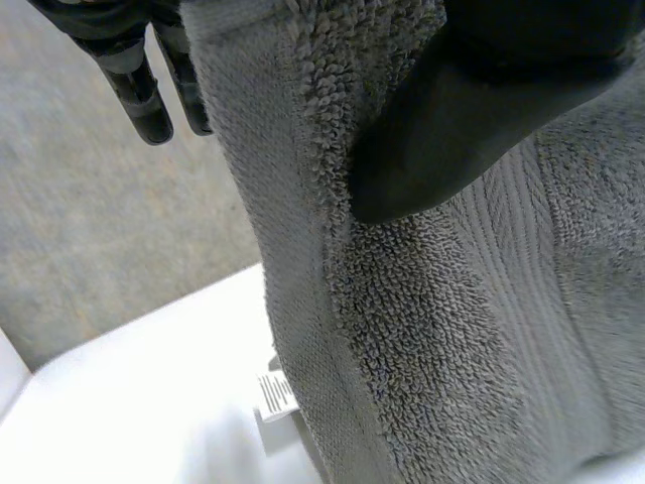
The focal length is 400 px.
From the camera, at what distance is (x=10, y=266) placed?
54.2 cm

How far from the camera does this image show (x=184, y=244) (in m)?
0.623

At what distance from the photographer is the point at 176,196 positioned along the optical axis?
60.7cm

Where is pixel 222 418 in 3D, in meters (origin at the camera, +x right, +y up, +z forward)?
(-0.074, -0.128, 0.289)

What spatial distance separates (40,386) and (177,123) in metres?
0.395

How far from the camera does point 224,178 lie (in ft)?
2.068

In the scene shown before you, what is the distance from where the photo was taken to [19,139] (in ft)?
1.715

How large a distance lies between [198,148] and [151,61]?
0.135 meters

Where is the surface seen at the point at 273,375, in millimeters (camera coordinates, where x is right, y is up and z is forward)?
(-40, -104, 317)

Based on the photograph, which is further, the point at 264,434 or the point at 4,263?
the point at 4,263

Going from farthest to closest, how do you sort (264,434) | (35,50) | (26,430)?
(35,50) → (26,430) → (264,434)

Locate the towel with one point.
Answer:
[423, 334]

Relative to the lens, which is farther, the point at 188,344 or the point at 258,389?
the point at 188,344

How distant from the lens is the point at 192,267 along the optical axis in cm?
63.3

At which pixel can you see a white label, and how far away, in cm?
[274,396], 29.0 cm

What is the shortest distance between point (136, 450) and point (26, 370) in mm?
374

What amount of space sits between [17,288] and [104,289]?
0.108 m

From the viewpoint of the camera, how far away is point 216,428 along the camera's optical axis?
28.2 cm

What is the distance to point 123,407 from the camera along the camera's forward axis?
35.6 cm
